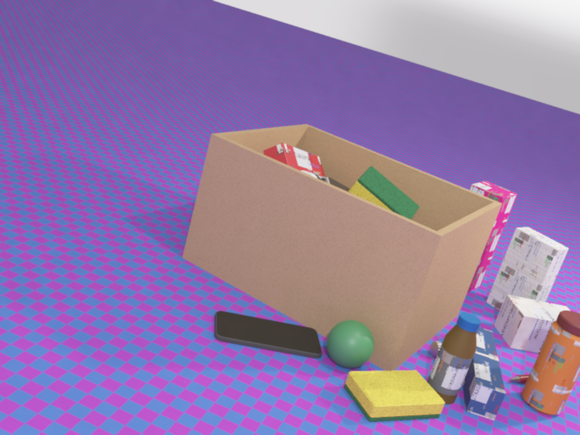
Answer this for the image: the phone at (267, 334) closer to the camera than the sponge at (383, 193)? (Y/N) Y.
Which of pixel (393, 361) and the box at (526, 322) is at the front, depth-wise? Pixel (393, 361).
Distance of pixel (509, 305) from the lens in inches? About 48.6 inches.
How far is pixel (378, 143) from where the picture was taken in inches? About 96.1 inches.
From the camera's point of view, is pixel (541, 388) more than 20 inches away? (Y/N) Y.
